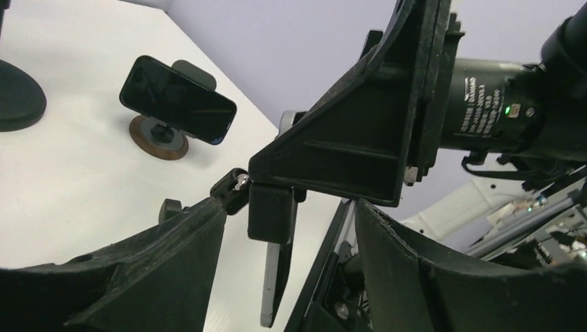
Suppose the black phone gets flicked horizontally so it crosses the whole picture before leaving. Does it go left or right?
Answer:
right
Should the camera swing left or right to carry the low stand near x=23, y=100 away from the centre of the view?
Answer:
right
